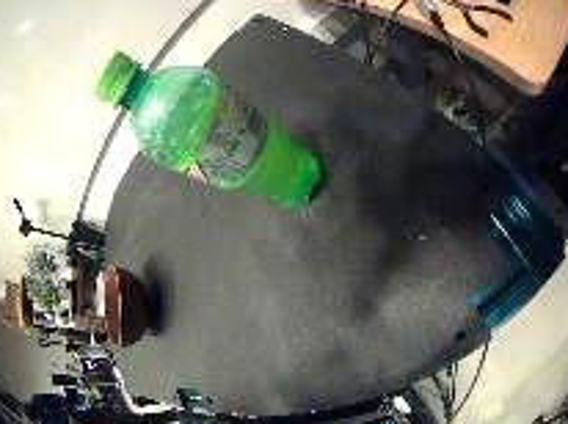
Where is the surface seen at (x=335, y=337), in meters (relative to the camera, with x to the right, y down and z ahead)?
(0.049, 0.127, 0.192)

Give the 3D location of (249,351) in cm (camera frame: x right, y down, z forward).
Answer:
(-4.3, 18.0, 24.3)

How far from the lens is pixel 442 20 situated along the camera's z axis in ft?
0.55

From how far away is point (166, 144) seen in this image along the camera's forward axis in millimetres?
102

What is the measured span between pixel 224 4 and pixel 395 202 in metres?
0.78

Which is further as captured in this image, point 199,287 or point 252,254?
point 199,287

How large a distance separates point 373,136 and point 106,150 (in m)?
1.05

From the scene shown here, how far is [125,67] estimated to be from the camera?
0.243 feet

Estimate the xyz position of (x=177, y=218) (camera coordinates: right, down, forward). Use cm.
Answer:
(-22.2, 2.1, 41.0)

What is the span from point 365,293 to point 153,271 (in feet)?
1.50

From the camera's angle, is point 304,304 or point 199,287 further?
point 199,287

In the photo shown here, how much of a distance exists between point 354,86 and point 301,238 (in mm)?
204

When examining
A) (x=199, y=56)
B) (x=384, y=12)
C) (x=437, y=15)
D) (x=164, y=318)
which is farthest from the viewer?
(x=199, y=56)

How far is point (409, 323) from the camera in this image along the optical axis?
0.516 feet

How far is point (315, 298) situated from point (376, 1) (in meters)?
0.50

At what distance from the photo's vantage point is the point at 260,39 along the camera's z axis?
0.40 m

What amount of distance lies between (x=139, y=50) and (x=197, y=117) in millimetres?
753

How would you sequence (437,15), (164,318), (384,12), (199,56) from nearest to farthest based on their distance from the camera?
(437,15) < (384,12) < (164,318) < (199,56)

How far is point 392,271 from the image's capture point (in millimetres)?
175

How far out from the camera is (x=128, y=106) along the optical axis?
9.1 centimetres

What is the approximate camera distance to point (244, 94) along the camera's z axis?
371 mm

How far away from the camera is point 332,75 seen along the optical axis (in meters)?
0.25

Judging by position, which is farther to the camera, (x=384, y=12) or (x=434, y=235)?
(x=384, y=12)
